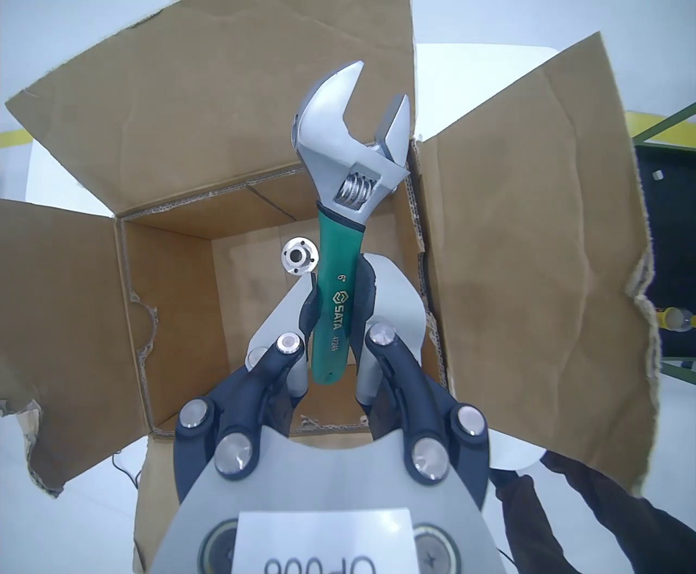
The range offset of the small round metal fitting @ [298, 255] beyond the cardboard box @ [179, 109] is 185 millimeters.
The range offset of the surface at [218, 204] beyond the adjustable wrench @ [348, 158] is 183 millimeters.
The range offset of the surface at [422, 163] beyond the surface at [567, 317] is 72 millimeters.
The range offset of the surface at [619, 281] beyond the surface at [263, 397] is 40 millimeters.
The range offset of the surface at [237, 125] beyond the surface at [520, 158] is 60 millimeters.
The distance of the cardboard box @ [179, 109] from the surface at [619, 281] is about 303 millimeters.
